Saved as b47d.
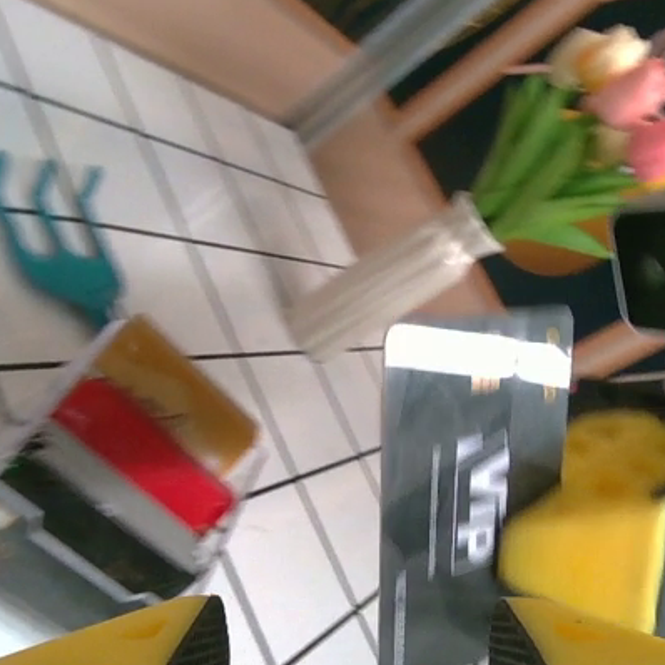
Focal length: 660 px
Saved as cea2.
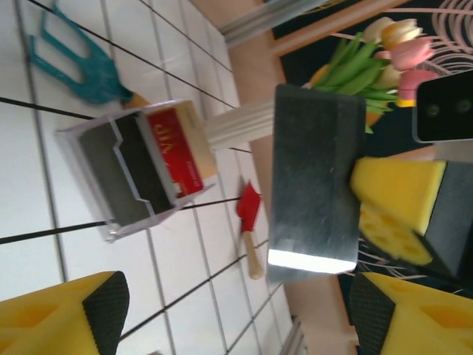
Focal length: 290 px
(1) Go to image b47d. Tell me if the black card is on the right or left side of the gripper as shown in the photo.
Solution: right
